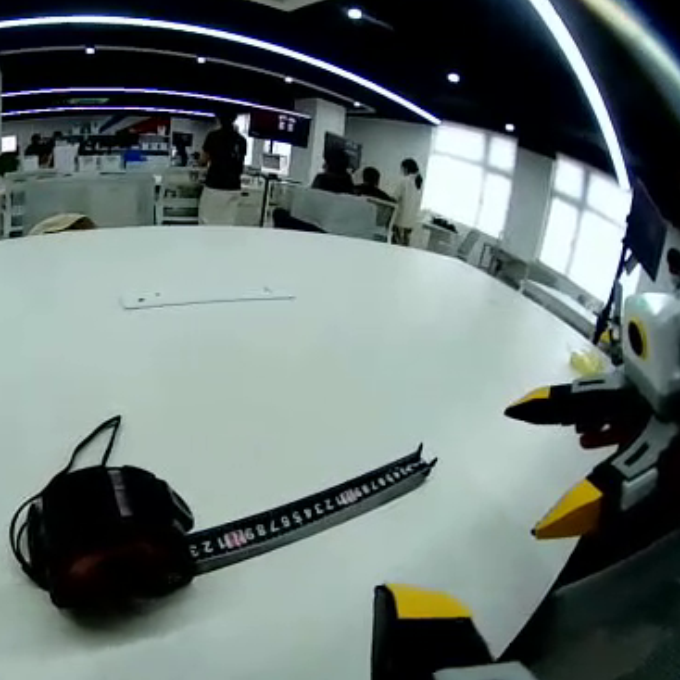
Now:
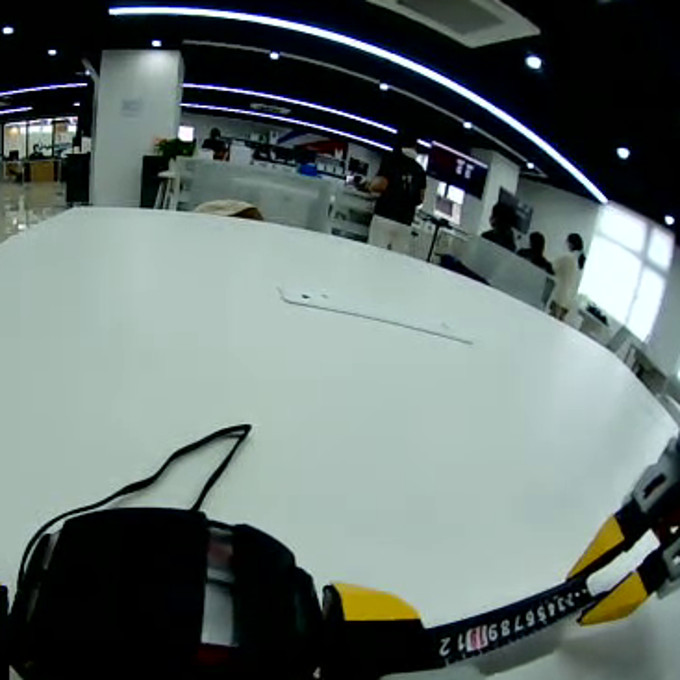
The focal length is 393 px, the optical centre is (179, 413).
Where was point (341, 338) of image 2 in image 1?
[177, 327]
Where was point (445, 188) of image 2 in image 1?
[270, 144]
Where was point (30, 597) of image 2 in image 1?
[39, 536]
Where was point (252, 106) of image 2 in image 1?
[71, 102]
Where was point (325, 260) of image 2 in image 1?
[157, 256]
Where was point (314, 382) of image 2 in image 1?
[160, 370]
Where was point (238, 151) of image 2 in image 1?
[62, 151]
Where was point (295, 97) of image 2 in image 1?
[113, 85]
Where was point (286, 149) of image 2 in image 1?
[108, 136]
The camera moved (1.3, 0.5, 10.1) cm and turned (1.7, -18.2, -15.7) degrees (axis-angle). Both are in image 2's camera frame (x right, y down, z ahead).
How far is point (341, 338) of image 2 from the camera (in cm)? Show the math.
Match in image 1: (177, 327)
Lens distortion: too large to triangulate
Depth ≈ 37.7 cm
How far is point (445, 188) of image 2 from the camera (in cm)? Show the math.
Match in image 1: (270, 144)
Lens distortion: too large to triangulate
Depth ≈ 255.5 cm
